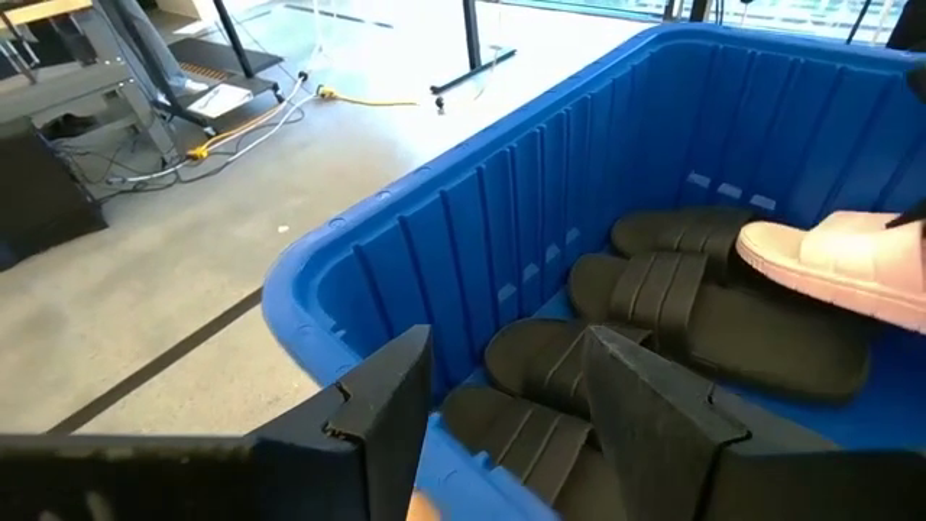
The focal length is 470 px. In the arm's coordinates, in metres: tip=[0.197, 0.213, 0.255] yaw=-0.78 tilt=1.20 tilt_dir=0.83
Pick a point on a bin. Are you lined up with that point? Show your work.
Bin: at (715, 116)
Where the gripper would land if it went straight down: (519, 478)
Error right in the picture ≈ 0.218 m
Error up in the picture ≈ 0.364 m
Picture right, in the arm's axes = (cos(yaw), sin(yaw)) = (cos(-0.78), sin(-0.78)) = (0.711, -0.703)
Picture up, in the arm's axes = (-sin(yaw), cos(yaw)) = (0.703, 0.711)
Move = error right × picture right + error up × picture up = 0.218 × (0.711, -0.703) + 0.364 × (0.703, 0.711) = (0.411, 0.106) m
New position = tip + move = (0.197, 0.213) + (0.411, 0.106) = (0.608, 0.319) m
Length of the move = √(0.411² + 0.106²) = 0.424 m
Lined up (within 0.02 m)? 0.424 ≥ 0.02, so no
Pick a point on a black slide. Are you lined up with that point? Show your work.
Black slide: at (786, 348)
Where the gripper would land if it went straight down: (519, 478)
Error right in the picture ≈ 0.217 m
Error up in the picture ≈ 0.159 m
Picture right, in the arm's axes = (cos(yaw), sin(yaw)) = (cos(-0.78), sin(-0.78)) = (0.711, -0.703)
Picture up, in the arm's axes = (-sin(yaw), cos(yaw)) = (0.703, 0.711)
Move = error right × picture right + error up × picture up = 0.217 × (0.711, -0.703) + 0.159 × (0.703, 0.711) = (0.266, -0.040) m
New position = tip + move = (0.197, 0.213) + (0.266, -0.040) = (0.463, 0.173) m
Length of the move = √(0.266² + (-0.040)²) = 0.269 m
Lined up (within 0.02 m)? 0.269 ≥ 0.02, so no
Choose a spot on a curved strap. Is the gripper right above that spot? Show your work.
Curved strap: at (654, 294)
Where the gripper would land if it went straight down: (519, 478)
Error right in the picture ≈ 0.124 m
Error up in the picture ≈ 0.204 m
Picture right, in the arm's axes = (cos(yaw), sin(yaw)) = (cos(-0.78), sin(-0.78)) = (0.711, -0.703)
Picture up, in the arm's axes = (-sin(yaw), cos(yaw)) = (0.703, 0.711)
Move = error right × picture right + error up × picture up = 0.124 × (0.711, -0.703) + 0.204 × (0.703, 0.711) = (0.232, 0.058) m
New position = tip + move = (0.197, 0.213) + (0.232, 0.058) = (0.429, 0.271) m
Length of the move = √(0.232² + 0.058²) = 0.239 m
Lined up (within 0.02 m)? 0.239 ≥ 0.02, so no
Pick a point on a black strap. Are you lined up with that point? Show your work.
Black strap: at (554, 390)
Where the gripper would land if it went straight down: (519, 478)
Error right in the picture ≈ 0.031 m
Error up in the picture ≈ 0.124 m
Picture right, in the arm's axes = (cos(yaw), sin(yaw)) = (cos(-0.78), sin(-0.78)) = (0.711, -0.703)
Picture up, in the arm's axes = (-sin(yaw), cos(yaw)) = (0.703, 0.711)
Move = error right × picture right + error up × picture up = 0.031 × (0.711, -0.703) + 0.124 × (0.703, 0.711) = (0.109, 0.066) m
New position = tip + move = (0.197, 0.213) + (0.109, 0.066) = (0.306, 0.279) m
Length of the move = √(0.109² + 0.066²) = 0.127 m
Lined up (within 0.02 m)? 0.127 ≥ 0.02, so no
